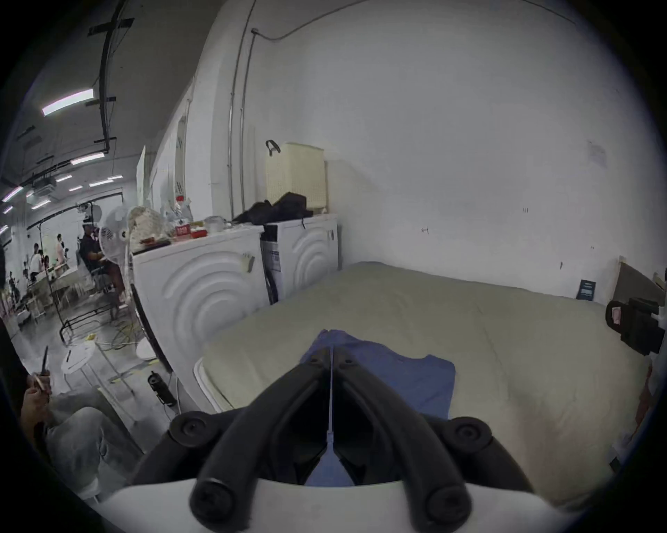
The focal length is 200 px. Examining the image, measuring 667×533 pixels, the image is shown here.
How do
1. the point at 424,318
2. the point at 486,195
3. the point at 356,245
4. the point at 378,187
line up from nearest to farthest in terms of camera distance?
1. the point at 424,318
2. the point at 486,195
3. the point at 378,187
4. the point at 356,245

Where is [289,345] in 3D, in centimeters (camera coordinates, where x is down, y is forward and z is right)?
(23.8, 56.1, -13.5)

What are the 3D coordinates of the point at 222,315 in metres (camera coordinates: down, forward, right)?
(0.196, 0.699, -0.451)

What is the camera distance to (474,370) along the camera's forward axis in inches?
15.45

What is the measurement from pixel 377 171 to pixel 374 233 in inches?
17.03

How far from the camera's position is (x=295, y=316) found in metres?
0.712

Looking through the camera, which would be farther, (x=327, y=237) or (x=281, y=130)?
(x=281, y=130)

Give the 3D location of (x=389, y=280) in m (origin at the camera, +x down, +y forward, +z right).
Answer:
(0.072, 1.026, 0.298)

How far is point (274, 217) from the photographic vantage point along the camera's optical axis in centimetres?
95.2

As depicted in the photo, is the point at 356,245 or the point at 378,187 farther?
the point at 356,245

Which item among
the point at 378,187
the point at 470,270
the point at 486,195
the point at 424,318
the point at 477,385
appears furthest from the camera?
the point at 378,187

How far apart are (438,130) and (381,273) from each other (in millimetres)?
967

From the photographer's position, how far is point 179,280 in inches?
21.05

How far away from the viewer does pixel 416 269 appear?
124.9 cm

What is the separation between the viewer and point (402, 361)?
0.479 m

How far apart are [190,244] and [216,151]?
1215 mm

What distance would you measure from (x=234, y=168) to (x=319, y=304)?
1.432m

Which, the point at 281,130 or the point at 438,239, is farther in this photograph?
the point at 281,130

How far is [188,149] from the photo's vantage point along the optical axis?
1436mm

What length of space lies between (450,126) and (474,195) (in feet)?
1.482

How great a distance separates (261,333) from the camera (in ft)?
2.011

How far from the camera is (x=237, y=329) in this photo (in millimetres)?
622

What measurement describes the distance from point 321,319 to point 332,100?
1586 mm
